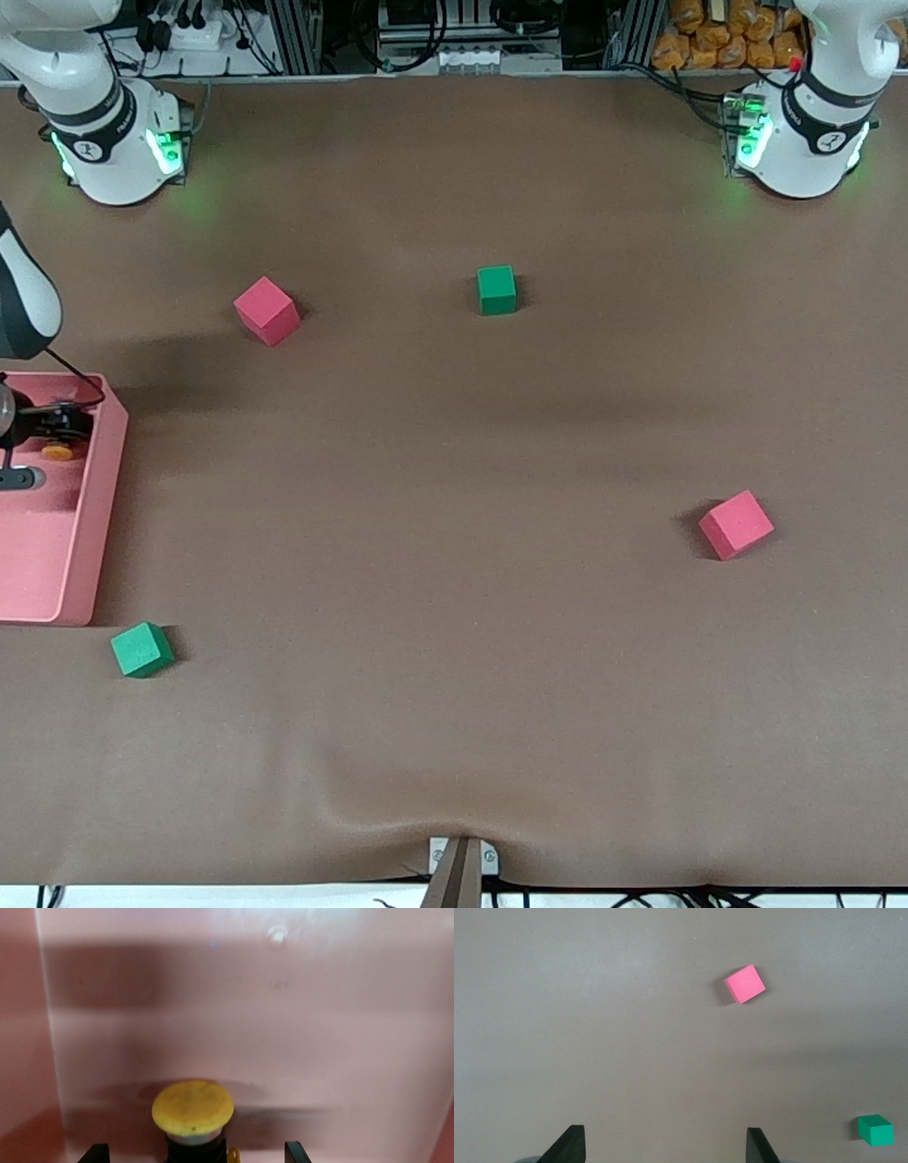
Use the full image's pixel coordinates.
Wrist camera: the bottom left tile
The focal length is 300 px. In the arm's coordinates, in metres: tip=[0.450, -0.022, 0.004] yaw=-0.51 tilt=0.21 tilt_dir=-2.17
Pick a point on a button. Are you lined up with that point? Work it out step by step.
Button: at (192, 1122)
Going straight down, the gripper lands at: (197, 1150)
Offset right in the image ≈ 0.000 m
Offset up in the image ≈ 0.033 m
Image right, in the arm's axes = (cos(yaw), sin(yaw)) = (cos(-0.51), sin(-0.51)) = (0.873, -0.488)
Image up, in the arm's axes = (-sin(yaw), cos(yaw)) = (0.488, 0.873)
Move = offset right · image right + offset up · image up = 0.000 · (0.873, -0.488) + 0.033 · (0.488, 0.873) = (0.016, 0.029) m
Goal = tip + move = (0.450, -0.022) + (0.016, 0.029) = (0.466, 0.007) m
Length of the move = √(0.016² + 0.029²) = 0.033 m
Lined up (within 0.02 m)? 0.033 ≥ 0.02, so no
